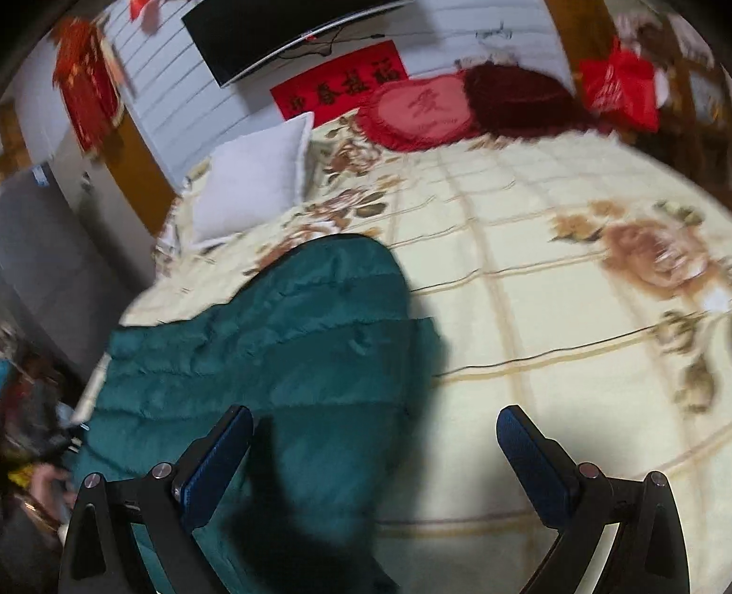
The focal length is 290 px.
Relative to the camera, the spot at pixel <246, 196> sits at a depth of 27.2 inches.
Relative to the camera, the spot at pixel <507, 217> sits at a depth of 11.3 inches.
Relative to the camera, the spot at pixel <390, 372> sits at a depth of 5.0 inches.
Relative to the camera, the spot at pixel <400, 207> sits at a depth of 16.1 inches.
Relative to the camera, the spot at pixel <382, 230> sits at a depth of 14.7 inches.
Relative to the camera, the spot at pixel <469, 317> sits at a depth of 8.1 inches.
